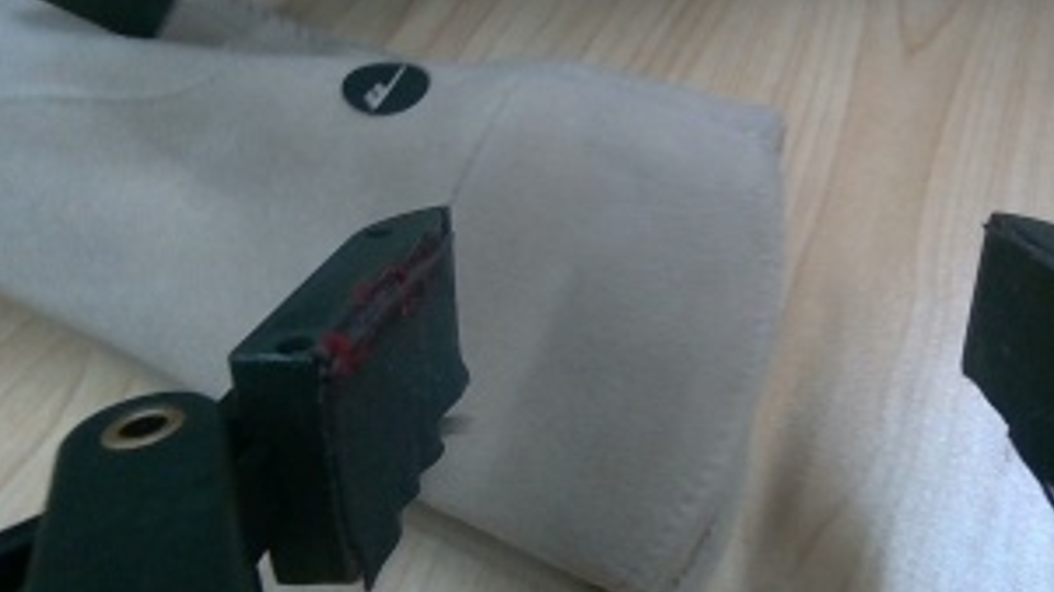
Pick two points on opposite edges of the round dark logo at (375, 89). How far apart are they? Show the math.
Real span ≈ 1.4 cm
Edge pixels: (344, 89), (425, 89)
Span in the image = 425 - 344 = 81 px
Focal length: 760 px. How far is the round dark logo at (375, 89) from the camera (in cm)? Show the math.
Depth = focal length * real span / span in the image = 760 * 1.4 / 81 = 13.1 cm
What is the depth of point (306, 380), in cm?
6.3
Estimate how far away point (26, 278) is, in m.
0.130
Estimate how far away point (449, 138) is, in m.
0.126
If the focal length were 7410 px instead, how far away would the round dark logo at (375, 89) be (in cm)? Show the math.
Depth = focal length * real span / span in the image = 7410 * 1.4 / 81 = 128.1 cm
